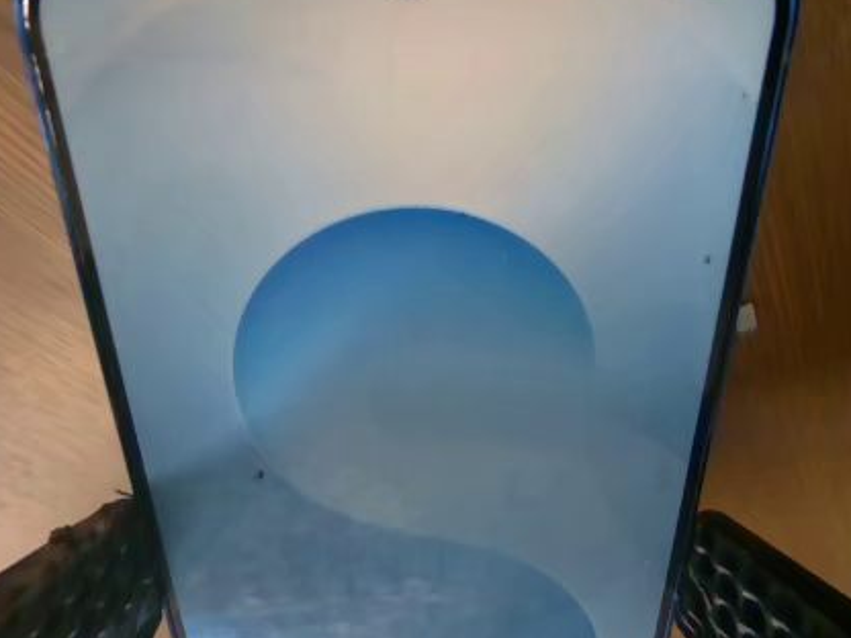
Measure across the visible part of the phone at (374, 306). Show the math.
True span ≈ 7.6 cm
Edge pixels: (88, 306), (737, 306)
Span in the image = 737 - 88 = 649 px
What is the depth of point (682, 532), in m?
0.092
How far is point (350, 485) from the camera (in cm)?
8.7
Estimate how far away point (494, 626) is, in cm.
9.9
